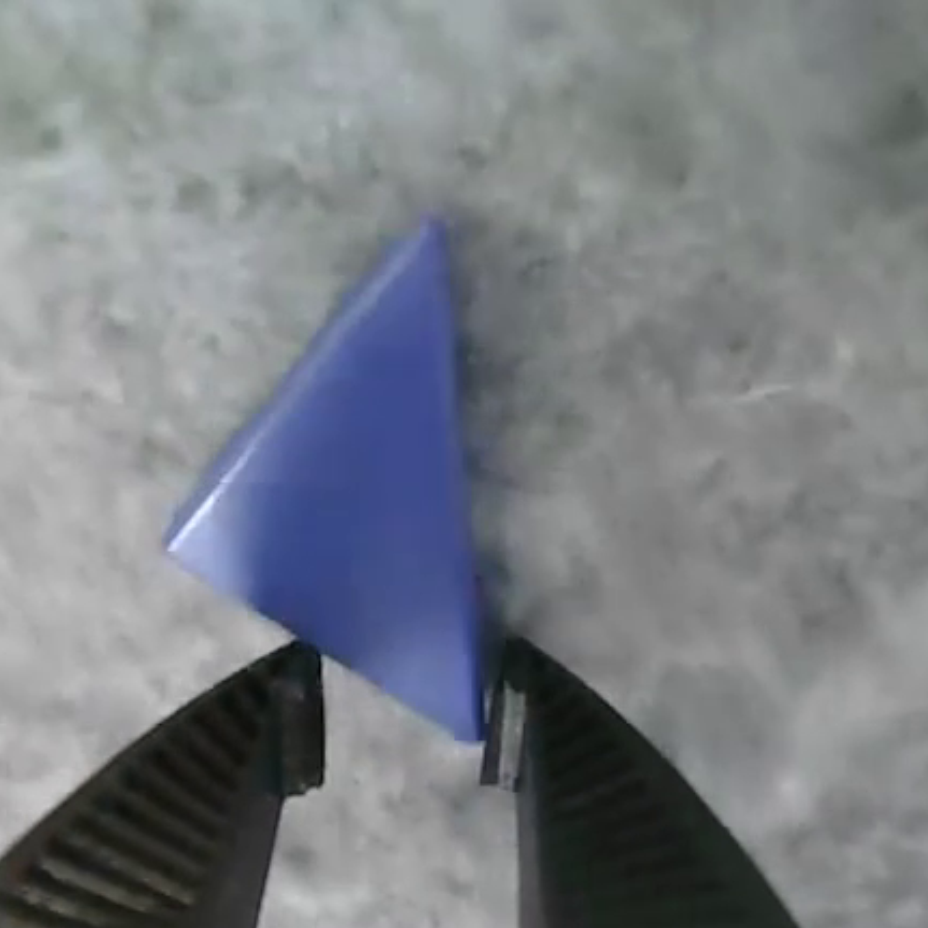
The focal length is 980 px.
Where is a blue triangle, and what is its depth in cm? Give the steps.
Location: (347, 519)
Edges: (181, 506), (468, 481)
Size in pixels = √((468 - 181)² + (506 - 481)²) = 288 px
Real size ≈ 3.3 cm
Distance from the camera = focal length · real size / size in pixels = 980 · 3.3 / 288 = 11.2 cm
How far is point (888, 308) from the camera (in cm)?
9.7
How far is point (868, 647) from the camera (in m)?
0.120
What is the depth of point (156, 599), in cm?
12.3
